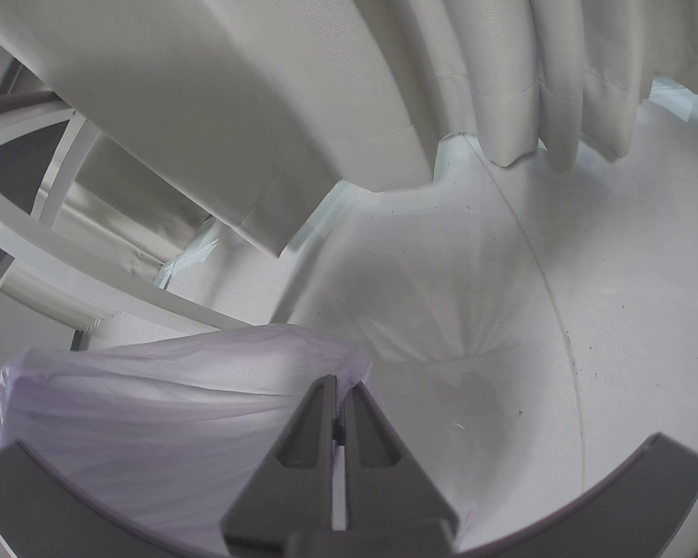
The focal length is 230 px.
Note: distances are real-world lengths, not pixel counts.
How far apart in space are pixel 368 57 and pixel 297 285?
0.271 m

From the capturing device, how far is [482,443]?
0.157 m

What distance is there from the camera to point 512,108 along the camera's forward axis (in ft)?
0.482

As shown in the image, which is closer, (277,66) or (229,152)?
(277,66)

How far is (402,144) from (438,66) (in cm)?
10.2

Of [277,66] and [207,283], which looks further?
[207,283]

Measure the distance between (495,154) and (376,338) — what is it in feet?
0.784

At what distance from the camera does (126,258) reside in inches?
19.04

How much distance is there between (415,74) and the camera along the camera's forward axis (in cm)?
17.3

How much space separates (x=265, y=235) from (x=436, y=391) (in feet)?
0.884

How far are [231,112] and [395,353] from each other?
11.80 inches

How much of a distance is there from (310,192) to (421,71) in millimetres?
203

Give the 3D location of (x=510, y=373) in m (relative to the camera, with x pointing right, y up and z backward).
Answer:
(0.137, -0.082, -0.169)

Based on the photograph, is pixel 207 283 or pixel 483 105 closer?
pixel 483 105

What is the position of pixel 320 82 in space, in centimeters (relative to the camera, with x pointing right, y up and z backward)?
(-2.3, 16.9, -15.8)

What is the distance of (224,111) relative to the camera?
0.599 feet

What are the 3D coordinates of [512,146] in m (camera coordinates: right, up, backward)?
(0.169, 0.129, -0.184)

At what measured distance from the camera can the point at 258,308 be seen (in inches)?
13.08

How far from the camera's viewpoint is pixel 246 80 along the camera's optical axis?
17.4 centimetres

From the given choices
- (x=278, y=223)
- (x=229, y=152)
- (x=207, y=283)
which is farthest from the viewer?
(x=207, y=283)

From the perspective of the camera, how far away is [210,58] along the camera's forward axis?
14.0cm

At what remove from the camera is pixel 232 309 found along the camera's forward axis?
359mm

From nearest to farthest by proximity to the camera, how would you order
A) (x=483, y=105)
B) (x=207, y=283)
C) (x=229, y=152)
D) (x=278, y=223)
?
(x=483, y=105) → (x=229, y=152) → (x=278, y=223) → (x=207, y=283)
